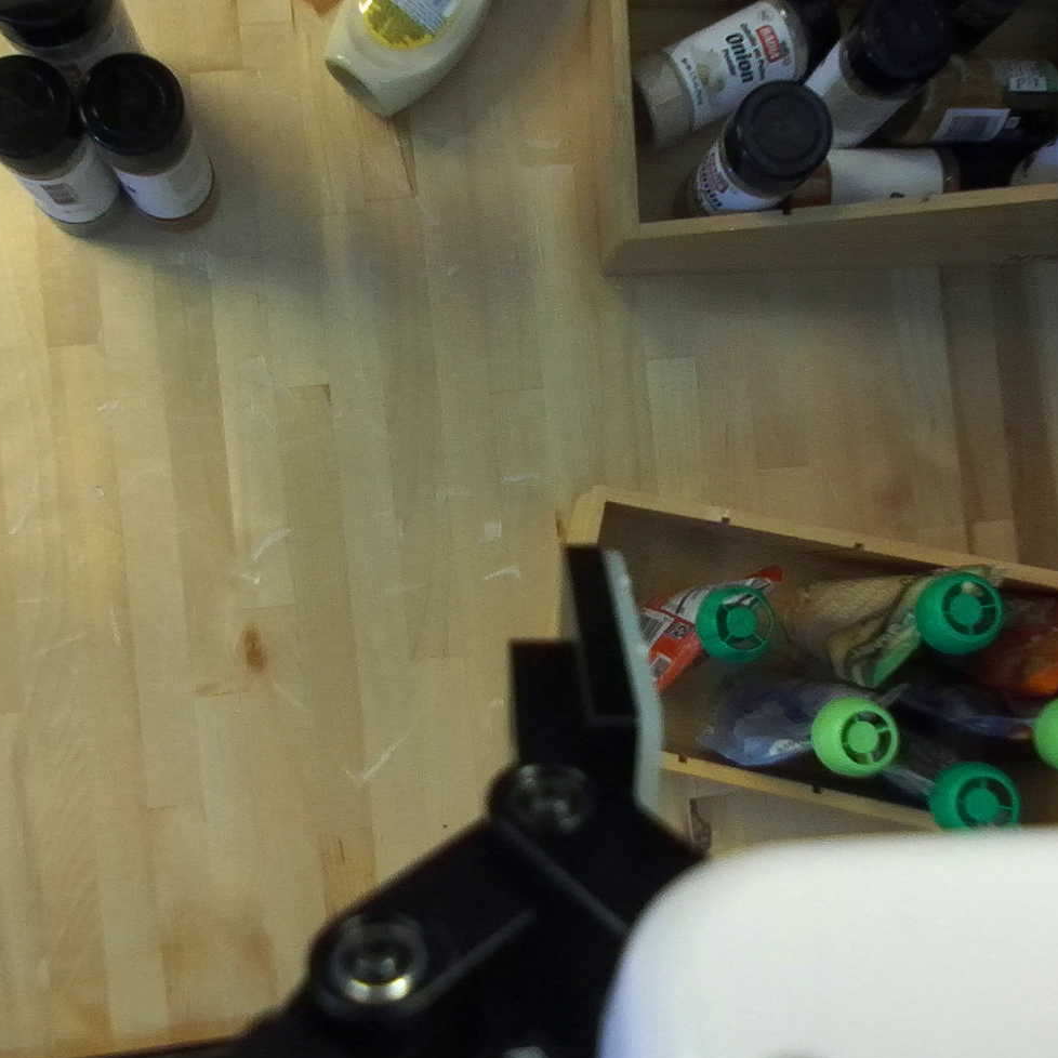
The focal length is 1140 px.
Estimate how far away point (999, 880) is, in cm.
8.7
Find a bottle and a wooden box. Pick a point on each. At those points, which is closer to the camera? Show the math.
Bottle: pixel (130, 103), depth ≈ 48.0 cm
Wooden box: pixel (729, 241), depth ≈ 55.7 cm
Compare the depths: 48.0 < 55.7
Answer: bottle
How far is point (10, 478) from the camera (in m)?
0.581
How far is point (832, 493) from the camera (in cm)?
61.7
